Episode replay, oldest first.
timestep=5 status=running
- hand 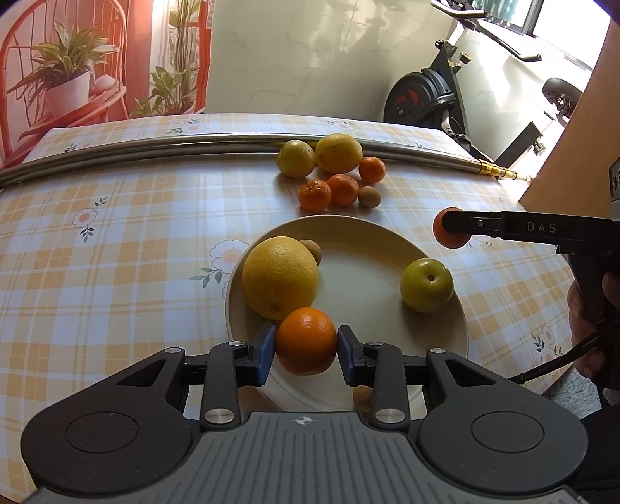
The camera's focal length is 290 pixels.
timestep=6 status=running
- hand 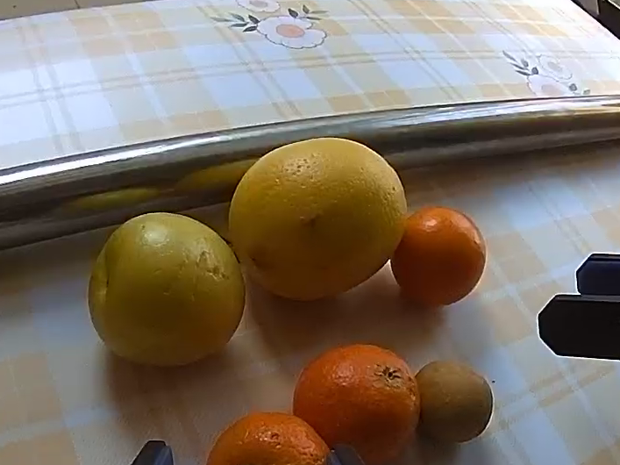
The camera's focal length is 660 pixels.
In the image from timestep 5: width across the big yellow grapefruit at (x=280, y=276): 5.1 centimeters
